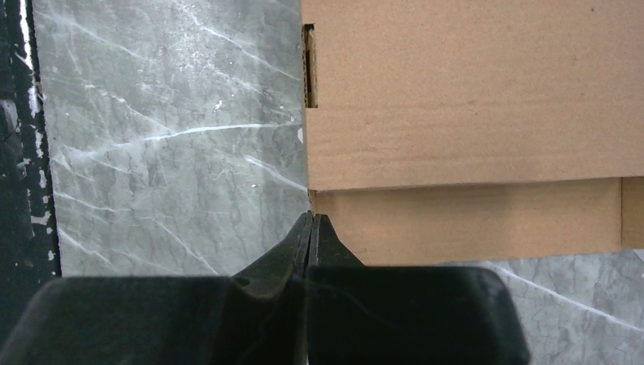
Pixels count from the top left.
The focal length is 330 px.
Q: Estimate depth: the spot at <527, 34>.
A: 12.1 centimeters from the camera.
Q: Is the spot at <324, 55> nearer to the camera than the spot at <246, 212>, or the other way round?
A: That would be the spot at <324, 55>.
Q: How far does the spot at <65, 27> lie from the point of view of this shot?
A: About 16.2 centimeters.
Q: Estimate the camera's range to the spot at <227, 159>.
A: 17.7 centimeters from the camera.
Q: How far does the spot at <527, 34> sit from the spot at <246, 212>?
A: The distance is about 15.2 centimeters.
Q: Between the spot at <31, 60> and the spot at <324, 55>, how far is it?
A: About 15.5 centimeters, straight-line.
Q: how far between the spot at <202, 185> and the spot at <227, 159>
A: My estimate is 2.0 centimeters.
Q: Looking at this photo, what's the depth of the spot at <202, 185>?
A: The camera is 17.9 centimeters from the spot at <202, 185>.
